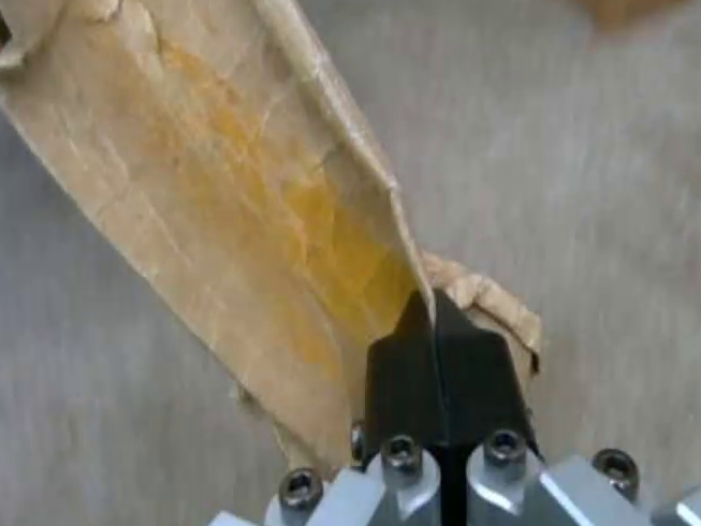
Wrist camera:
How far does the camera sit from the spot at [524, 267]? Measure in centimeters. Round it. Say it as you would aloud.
thirty-three centimetres

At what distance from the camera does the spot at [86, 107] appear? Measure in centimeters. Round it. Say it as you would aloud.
thirteen centimetres

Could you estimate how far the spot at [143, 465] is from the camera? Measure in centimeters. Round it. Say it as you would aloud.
twenty-eight centimetres

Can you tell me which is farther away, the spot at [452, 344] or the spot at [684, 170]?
the spot at [684, 170]

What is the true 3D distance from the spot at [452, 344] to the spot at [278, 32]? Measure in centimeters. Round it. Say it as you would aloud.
seven centimetres

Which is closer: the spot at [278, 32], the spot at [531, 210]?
the spot at [278, 32]

